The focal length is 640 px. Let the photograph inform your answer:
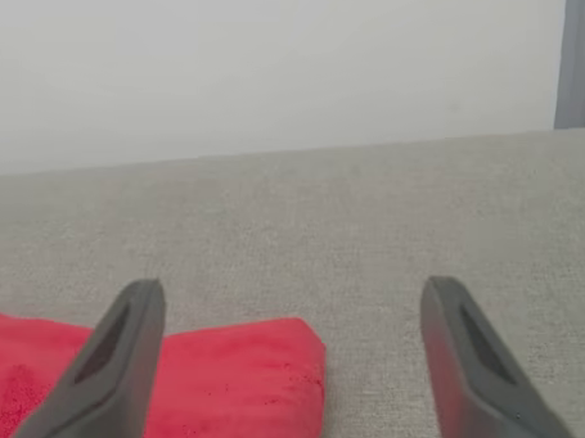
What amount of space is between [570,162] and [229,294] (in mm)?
248

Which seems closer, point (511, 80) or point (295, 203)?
point (295, 203)

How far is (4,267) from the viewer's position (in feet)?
1.280

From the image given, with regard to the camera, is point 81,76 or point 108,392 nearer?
point 108,392

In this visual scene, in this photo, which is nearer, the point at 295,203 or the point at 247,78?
the point at 295,203

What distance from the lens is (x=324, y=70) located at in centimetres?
65.7

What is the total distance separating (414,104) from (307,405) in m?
0.487

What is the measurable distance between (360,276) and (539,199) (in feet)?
0.424

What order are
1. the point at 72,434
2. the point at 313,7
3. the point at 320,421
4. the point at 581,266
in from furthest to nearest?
the point at 313,7 → the point at 581,266 → the point at 320,421 → the point at 72,434

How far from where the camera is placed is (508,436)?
74 mm

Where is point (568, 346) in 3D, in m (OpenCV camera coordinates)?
(0.122, 0.056, 0.285)

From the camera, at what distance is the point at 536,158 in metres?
0.432

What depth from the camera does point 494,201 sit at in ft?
1.282

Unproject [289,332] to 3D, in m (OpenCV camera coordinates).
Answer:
(-0.001, 0.048, 0.274)

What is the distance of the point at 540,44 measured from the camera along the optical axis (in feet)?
2.062

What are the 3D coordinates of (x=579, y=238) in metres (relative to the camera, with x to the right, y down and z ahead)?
(0.157, 0.010, 0.350)

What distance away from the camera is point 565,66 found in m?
0.649

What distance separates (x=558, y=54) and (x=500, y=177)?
0.292 metres

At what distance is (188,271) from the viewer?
0.362 m

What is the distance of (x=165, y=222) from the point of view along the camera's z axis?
41.1 centimetres

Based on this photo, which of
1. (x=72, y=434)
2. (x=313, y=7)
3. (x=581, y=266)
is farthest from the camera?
(x=313, y=7)

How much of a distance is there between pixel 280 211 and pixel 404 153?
0.361 ft

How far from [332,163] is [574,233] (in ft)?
0.550
